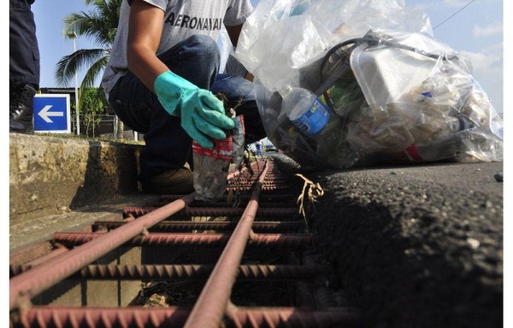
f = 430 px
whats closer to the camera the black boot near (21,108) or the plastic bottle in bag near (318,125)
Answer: The plastic bottle in bag.
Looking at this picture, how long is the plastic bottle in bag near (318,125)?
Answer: 263 mm.
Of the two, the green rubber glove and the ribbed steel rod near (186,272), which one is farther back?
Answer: The green rubber glove.
